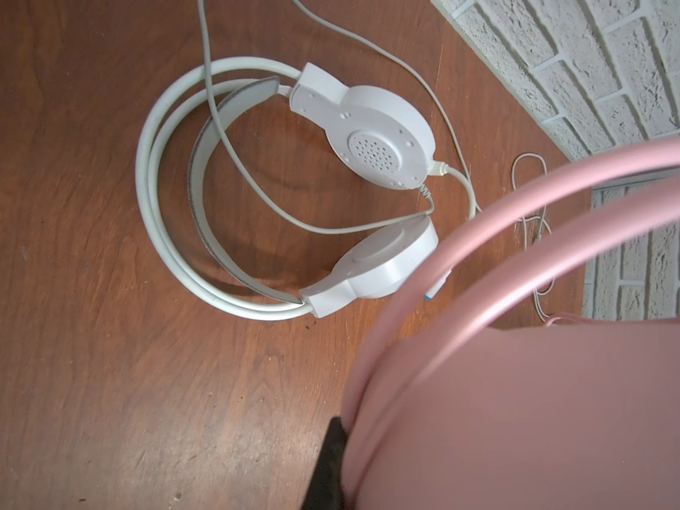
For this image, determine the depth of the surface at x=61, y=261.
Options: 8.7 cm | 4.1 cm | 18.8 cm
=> 18.8 cm
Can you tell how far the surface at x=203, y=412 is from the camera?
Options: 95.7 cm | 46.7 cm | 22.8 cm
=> 22.8 cm
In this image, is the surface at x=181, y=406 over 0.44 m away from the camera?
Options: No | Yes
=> No
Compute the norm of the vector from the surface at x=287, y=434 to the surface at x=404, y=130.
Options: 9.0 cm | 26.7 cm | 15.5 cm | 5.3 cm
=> 26.7 cm
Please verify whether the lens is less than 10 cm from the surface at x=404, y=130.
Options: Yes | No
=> No
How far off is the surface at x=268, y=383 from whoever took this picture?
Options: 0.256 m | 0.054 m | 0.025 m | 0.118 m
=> 0.256 m
